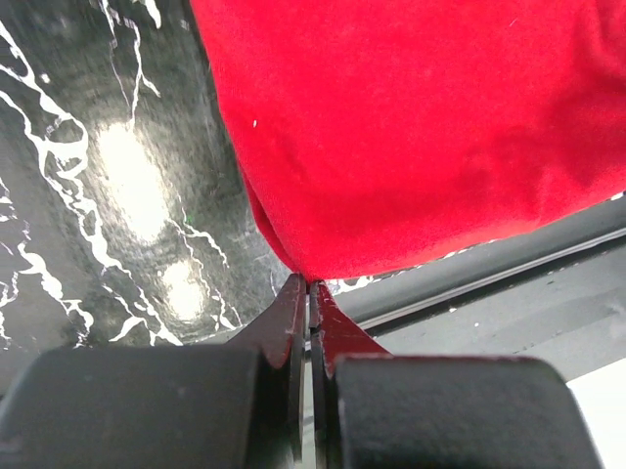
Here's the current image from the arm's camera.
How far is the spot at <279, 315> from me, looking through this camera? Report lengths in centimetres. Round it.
10 centimetres
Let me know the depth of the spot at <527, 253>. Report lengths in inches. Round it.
12 inches
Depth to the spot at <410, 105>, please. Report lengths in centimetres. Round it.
20 centimetres
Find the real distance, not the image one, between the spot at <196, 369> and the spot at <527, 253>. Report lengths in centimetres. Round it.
31 centimetres
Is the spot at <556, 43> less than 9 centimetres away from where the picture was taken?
no
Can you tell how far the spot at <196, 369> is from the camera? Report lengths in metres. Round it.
0.04 metres
